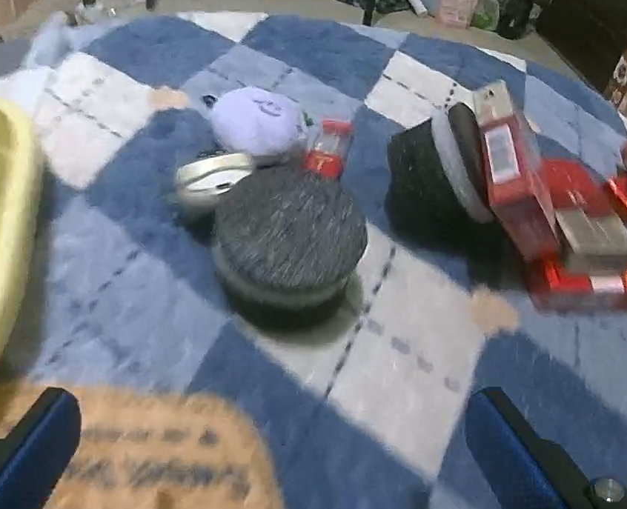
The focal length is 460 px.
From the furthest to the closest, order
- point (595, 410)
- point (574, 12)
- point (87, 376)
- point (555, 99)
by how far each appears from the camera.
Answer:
point (574, 12) → point (555, 99) → point (595, 410) → point (87, 376)

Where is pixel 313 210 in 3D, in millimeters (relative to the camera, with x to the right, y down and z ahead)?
(0, -20, 210)

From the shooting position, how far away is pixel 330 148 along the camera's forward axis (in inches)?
11.83

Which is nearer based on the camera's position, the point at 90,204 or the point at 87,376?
the point at 87,376

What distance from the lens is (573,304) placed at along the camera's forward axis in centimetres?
24.4

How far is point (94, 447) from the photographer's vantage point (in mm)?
174

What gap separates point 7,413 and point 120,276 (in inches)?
3.70

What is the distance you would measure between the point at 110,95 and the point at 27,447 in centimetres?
30.1

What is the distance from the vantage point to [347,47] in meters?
0.39

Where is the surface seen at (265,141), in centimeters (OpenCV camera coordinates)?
(-2.7, -6.5, 25.8)

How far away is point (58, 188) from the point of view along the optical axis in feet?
0.83

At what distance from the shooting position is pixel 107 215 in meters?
0.25

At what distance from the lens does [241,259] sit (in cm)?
19.0

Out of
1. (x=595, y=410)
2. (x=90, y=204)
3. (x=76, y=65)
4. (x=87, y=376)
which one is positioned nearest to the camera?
(x=87, y=376)

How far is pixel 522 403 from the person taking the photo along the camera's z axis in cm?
21.5

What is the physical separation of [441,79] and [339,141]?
0.476ft

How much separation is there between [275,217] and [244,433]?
9.8 centimetres

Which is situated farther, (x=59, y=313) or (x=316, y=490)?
(x=59, y=313)

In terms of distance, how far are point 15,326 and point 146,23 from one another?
0.31 metres

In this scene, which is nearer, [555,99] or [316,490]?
[316,490]

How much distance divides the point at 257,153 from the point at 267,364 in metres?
0.12

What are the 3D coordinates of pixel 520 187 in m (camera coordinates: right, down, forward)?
(0.098, -0.031, 0.199)

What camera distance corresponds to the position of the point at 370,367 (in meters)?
0.22
